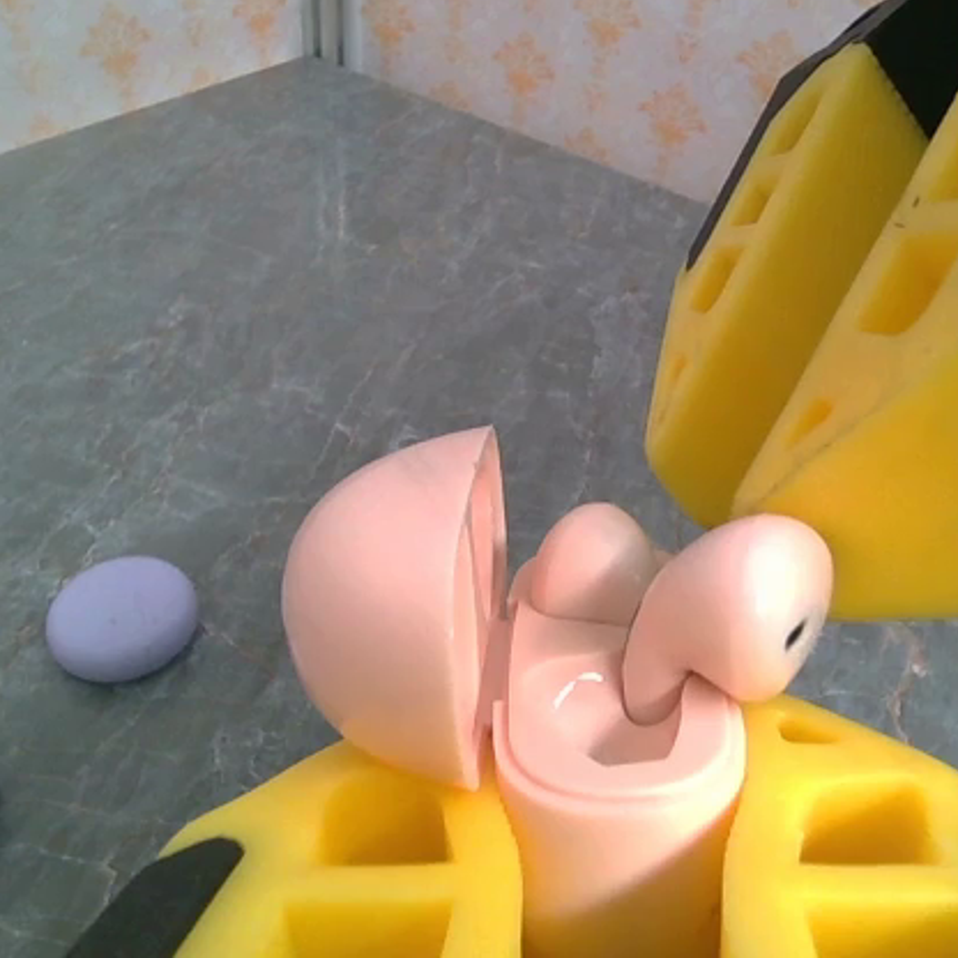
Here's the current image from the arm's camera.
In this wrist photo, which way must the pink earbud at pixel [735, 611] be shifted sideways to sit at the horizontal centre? left
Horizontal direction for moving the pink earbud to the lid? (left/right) left
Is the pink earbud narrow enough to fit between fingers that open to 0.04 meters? yep
